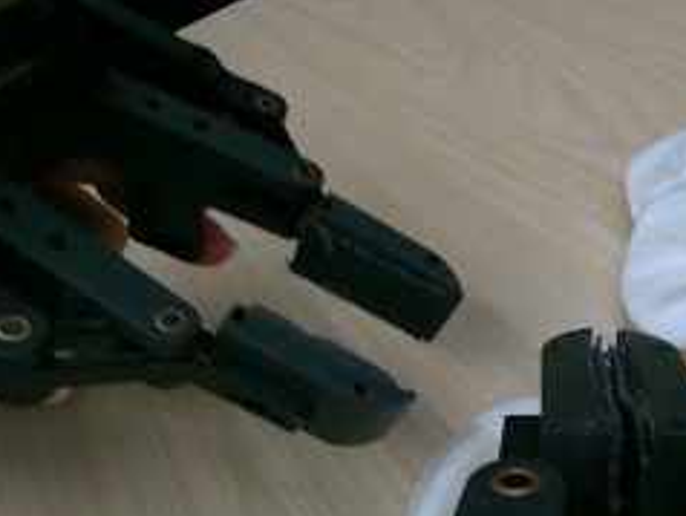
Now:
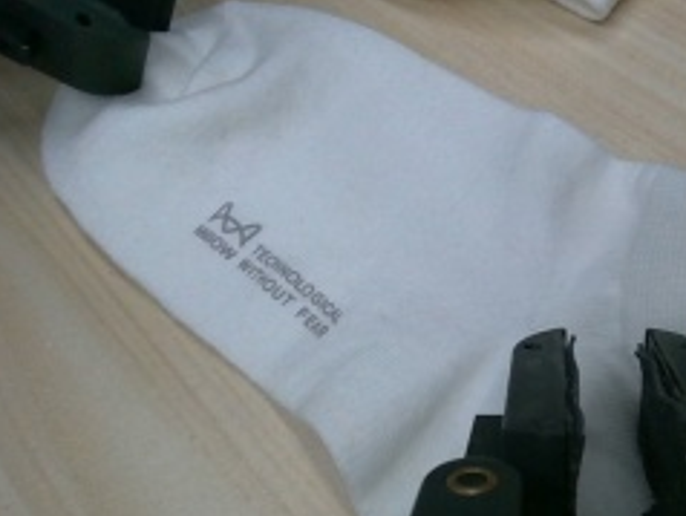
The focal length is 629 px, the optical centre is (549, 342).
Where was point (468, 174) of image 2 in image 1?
out of view
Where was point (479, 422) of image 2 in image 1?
on the gripper
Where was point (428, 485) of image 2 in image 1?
on the gripper
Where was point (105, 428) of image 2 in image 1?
out of view
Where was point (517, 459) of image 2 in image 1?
on the gripper
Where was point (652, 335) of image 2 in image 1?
on the gripper
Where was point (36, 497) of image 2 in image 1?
out of view
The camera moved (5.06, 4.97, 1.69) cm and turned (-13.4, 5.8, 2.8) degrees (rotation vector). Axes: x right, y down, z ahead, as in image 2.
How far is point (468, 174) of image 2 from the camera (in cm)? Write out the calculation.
Same point in image 1: out of view, so can't triangulate
Depth by eye ≈ 12.1 cm
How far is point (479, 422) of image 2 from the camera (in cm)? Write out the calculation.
Same point in image 1: it moves with the camera, so can't triangulate
Depth by eye ≈ 8.1 cm
